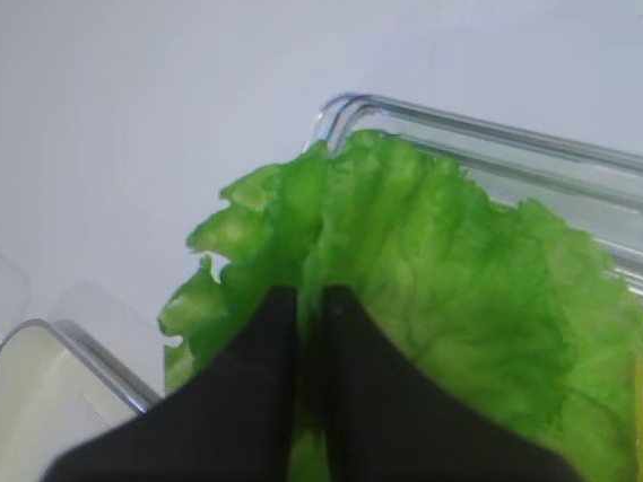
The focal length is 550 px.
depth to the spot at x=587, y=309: 148 mm
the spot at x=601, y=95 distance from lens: 192 mm
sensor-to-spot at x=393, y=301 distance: 156 mm
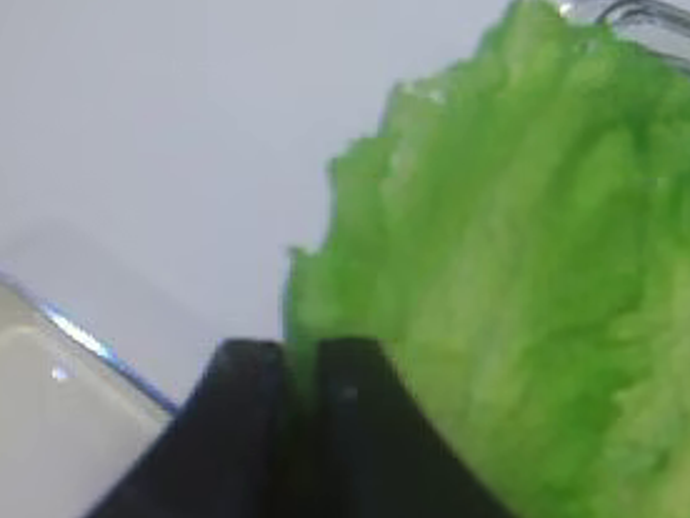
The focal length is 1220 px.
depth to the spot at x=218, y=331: 353 mm
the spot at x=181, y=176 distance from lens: 376 mm
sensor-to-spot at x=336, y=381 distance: 106 mm
